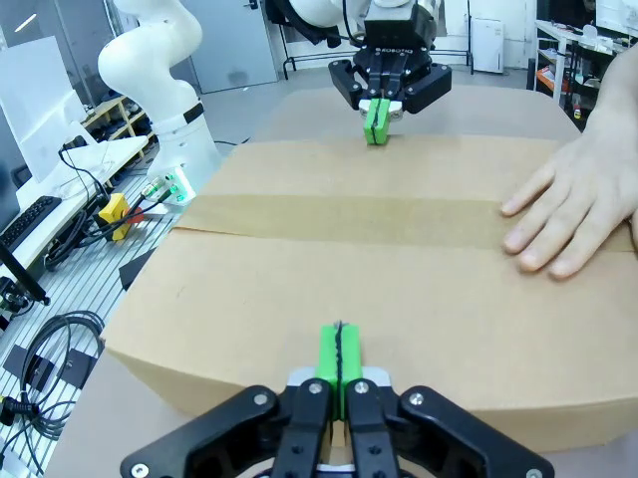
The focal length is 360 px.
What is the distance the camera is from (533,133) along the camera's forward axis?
1.610ft

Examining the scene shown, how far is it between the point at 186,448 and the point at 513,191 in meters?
0.254

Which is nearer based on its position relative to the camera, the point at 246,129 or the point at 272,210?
the point at 272,210

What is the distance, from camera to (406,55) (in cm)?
32.0

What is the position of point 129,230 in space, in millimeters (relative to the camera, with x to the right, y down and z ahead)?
(-429, -40, 725)

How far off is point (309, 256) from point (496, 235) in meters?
0.120

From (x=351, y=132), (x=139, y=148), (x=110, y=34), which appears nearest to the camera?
(x=351, y=132)

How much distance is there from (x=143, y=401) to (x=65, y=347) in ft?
1.277

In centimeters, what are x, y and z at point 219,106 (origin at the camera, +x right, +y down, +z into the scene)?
(-99.4, -141.8, 327.2)

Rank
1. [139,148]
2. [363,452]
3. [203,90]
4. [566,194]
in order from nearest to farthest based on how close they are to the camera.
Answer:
1. [363,452]
2. [566,194]
3. [139,148]
4. [203,90]

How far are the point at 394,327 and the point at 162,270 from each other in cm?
15.9

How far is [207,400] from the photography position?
20.6 cm

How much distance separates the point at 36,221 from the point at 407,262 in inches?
37.44

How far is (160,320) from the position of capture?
0.200 meters

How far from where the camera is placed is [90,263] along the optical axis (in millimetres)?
672

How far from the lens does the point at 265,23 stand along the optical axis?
315.7 centimetres

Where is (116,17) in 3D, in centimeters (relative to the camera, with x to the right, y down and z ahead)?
(-200.1, -227.2, 256.1)

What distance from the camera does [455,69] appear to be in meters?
3.217

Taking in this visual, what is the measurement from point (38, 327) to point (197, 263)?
0.607 meters

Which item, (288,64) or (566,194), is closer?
(566,194)

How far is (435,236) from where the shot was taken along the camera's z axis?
0.216m

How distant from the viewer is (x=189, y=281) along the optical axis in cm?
22.0

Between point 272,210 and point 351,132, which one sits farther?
point 351,132
